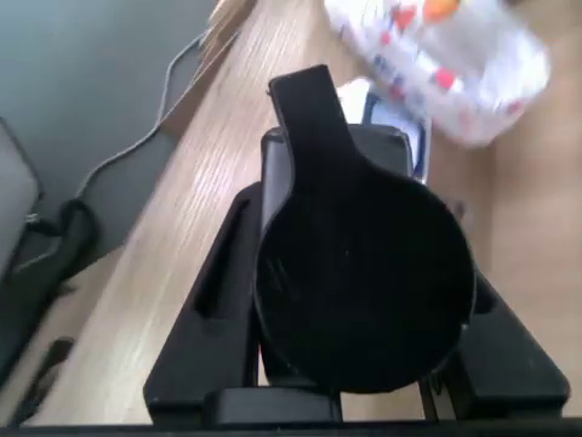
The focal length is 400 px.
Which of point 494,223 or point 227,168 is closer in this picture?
point 227,168

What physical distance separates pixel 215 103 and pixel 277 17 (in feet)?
0.50

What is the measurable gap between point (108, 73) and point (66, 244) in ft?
1.51

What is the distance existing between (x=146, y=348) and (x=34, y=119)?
0.83 m

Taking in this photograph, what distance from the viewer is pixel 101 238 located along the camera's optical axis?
3.050ft

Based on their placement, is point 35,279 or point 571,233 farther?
point 35,279

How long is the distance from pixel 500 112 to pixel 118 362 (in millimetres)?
524

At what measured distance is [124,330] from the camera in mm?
281

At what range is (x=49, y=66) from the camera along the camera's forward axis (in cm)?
93.3

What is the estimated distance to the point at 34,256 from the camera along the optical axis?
83.4 cm

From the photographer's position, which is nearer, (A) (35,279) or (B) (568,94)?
(B) (568,94)

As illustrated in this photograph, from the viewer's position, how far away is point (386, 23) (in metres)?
0.45

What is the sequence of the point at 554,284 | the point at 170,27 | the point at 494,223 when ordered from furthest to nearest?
the point at 170,27 > the point at 494,223 > the point at 554,284

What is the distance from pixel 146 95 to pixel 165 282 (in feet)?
3.00

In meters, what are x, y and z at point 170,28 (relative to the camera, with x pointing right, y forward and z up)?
(-0.361, 1.176, 0.569)

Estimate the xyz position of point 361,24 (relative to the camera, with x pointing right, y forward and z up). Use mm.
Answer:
(84, 463, 228)

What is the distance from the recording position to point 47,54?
3.075 feet

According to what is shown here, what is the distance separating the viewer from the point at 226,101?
0.37m

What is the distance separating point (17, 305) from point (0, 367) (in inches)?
6.31

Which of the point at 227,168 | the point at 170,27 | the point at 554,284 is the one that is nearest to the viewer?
the point at 227,168

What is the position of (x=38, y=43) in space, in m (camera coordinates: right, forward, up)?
(-0.601, 0.929, 0.417)

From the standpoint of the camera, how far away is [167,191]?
1.059 ft

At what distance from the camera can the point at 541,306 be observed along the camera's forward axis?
49.9 cm
